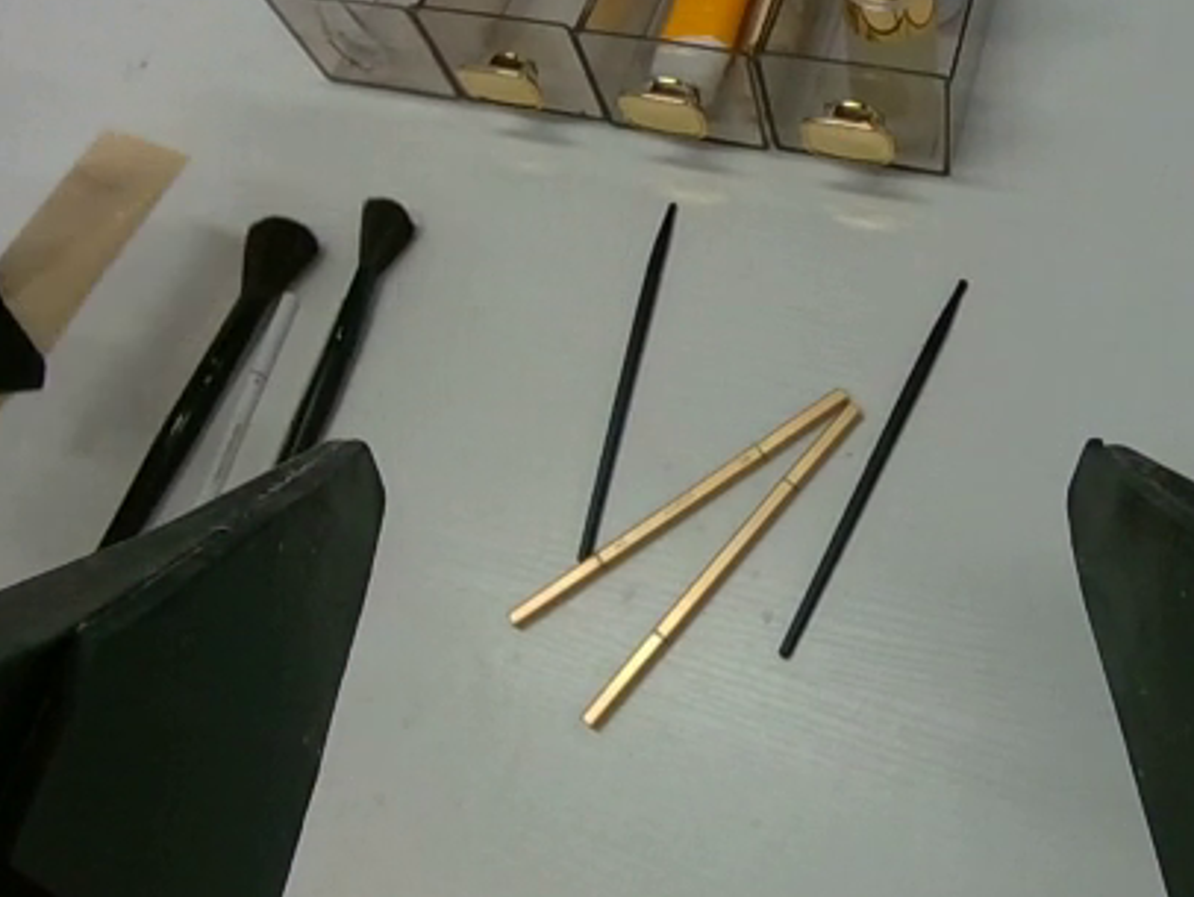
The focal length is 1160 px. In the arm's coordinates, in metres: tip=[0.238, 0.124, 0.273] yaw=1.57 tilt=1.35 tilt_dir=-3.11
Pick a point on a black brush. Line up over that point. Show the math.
Black brush: pixel (277, 248)
Going straight down, the gripper lands at: (866, 745)
Error right in the image: about -0.252 m
Error up in the image: about 0.217 m
Image right, in the arm's axes = (cos(yaw), sin(yaw)) = (cos(1.57), sin(1.57)) = (0.001, 1.000)
Image up, in the arm's axes = (-sin(yaw), cos(yaw)) = (-1.000, 0.001)
Move = error right * image right + error up * image up = -0.252 * (0.001, 1.000) + 0.217 * (-1.000, 0.001) = (-0.217, -0.252) m
Goal = tip + move = (0.238, 0.124) + (-0.217, -0.252) = (0.021, -0.128) m
Distance to move = sqrt((-0.217)^2 + (-0.252)^2) = 0.333 m
Already lined up (within 0.02 m)? 0.333 >= 0.02, so no
